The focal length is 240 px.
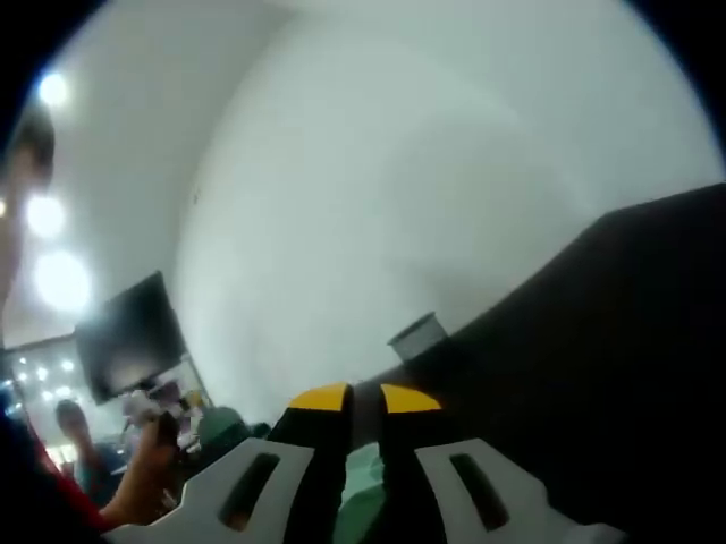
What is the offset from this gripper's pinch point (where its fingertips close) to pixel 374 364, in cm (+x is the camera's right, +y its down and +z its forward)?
(2.6, 23.7, 61.3)

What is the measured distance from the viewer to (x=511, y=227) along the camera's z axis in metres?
0.472

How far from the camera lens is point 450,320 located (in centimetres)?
58.8

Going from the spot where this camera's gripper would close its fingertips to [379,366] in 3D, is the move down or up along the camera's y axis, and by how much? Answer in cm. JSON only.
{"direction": "down", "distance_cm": 24.2}

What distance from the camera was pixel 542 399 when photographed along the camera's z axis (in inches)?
4.75

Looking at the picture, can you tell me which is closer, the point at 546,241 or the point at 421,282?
the point at 546,241

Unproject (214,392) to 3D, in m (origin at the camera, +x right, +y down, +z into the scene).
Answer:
(-1.526, 1.218, 1.902)

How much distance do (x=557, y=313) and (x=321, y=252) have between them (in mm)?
687

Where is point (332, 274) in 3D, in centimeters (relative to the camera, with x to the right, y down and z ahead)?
(-9.8, 0.1, 77.0)

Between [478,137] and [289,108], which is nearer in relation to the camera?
[478,137]

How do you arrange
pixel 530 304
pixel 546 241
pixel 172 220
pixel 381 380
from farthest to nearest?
pixel 172 220
pixel 381 380
pixel 546 241
pixel 530 304

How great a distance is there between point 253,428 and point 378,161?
1.633 metres

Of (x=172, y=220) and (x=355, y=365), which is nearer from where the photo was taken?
(x=355, y=365)

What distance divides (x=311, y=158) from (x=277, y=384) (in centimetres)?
107.5

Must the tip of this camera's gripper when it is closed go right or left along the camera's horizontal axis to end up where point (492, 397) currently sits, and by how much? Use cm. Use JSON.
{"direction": "right", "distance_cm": 11.0}

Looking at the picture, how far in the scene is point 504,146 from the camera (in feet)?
1.434

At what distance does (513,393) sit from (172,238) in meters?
2.421

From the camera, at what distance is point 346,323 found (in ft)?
2.535

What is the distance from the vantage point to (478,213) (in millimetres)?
508

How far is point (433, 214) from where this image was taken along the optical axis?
0.567 metres

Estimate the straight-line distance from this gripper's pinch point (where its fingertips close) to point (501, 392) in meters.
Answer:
0.137

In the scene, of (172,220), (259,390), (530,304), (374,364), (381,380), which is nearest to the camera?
(530,304)

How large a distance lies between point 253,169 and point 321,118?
0.437 m

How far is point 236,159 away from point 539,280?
1343 millimetres

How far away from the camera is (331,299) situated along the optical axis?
79.2 centimetres

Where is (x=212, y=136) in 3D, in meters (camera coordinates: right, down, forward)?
(-1.014, -0.930, 1.181)

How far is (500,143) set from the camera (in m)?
0.440
